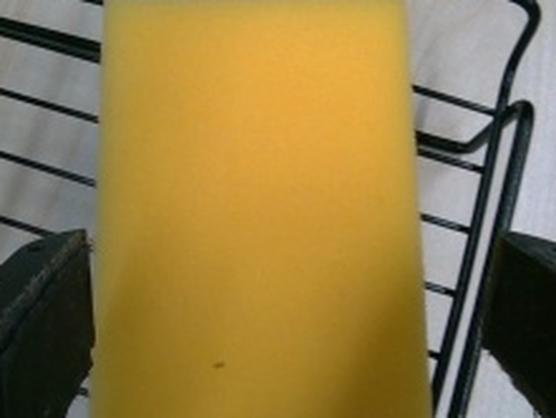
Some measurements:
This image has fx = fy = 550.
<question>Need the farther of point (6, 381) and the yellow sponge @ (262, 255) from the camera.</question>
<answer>yellow sponge @ (262, 255)</answer>
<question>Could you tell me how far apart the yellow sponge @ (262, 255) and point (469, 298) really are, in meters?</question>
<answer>0.09</answer>
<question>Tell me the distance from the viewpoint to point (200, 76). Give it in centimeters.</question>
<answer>12</answer>
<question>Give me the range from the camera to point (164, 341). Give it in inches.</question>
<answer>4</answer>
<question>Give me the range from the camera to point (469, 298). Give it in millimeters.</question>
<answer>179</answer>
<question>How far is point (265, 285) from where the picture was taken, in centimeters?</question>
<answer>11</answer>
